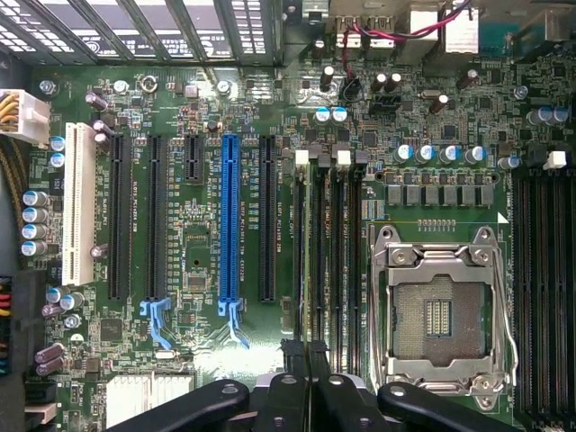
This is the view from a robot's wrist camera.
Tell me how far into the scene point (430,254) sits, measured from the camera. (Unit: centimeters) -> Looks like 19.6cm.
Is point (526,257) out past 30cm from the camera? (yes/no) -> no
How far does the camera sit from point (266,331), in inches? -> About 7.8in from the camera.
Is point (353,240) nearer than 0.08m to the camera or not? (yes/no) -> no
